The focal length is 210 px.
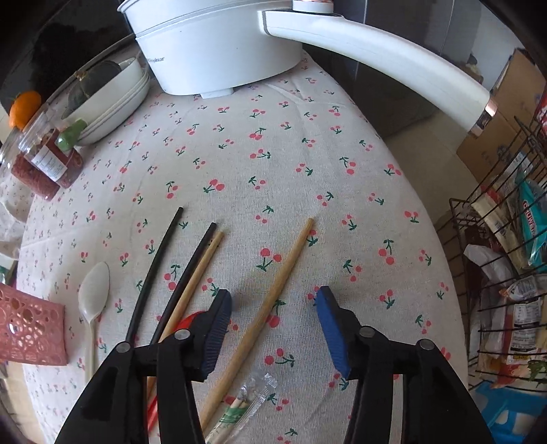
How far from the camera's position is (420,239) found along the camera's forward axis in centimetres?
12.9

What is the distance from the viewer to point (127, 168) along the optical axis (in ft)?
0.58

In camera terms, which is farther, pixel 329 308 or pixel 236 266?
pixel 236 266

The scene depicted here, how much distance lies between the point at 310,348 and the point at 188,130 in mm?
226

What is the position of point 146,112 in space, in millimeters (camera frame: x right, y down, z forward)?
(-184, -183, 217)

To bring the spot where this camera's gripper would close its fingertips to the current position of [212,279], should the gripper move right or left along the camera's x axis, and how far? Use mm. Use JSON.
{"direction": "left", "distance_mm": 42}

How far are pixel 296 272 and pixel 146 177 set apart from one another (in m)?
0.16

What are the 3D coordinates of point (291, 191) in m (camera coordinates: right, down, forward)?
(0.012, -0.036, 0.151)

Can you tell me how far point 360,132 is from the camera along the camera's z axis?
0.17 meters

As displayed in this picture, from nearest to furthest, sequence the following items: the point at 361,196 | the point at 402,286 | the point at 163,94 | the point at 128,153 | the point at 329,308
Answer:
the point at 329,308
the point at 402,286
the point at 361,196
the point at 128,153
the point at 163,94

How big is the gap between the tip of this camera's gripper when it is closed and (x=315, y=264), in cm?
3.2

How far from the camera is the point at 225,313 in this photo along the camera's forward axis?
0.11m

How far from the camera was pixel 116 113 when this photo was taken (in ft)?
0.61

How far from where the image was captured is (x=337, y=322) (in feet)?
0.28

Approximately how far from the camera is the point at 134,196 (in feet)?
0.54

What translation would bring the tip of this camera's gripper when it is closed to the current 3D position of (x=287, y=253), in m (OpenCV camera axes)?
(0.007, -0.028, 0.006)

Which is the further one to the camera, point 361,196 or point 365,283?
point 361,196

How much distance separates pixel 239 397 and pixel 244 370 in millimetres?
19

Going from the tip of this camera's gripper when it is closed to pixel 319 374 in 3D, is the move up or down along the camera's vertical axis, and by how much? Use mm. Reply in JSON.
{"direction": "down", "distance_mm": 43}

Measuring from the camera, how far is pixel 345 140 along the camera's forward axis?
0.17 metres

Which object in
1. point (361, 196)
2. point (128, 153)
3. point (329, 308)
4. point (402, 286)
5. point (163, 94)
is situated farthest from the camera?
point (163, 94)

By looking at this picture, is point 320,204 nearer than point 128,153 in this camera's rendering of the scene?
Yes

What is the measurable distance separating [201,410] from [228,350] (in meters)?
0.05

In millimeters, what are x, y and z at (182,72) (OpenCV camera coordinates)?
(-105, -189, 163)

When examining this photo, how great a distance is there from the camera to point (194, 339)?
7.5cm

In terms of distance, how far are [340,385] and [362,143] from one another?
190 millimetres

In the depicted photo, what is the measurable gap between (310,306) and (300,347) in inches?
1.02
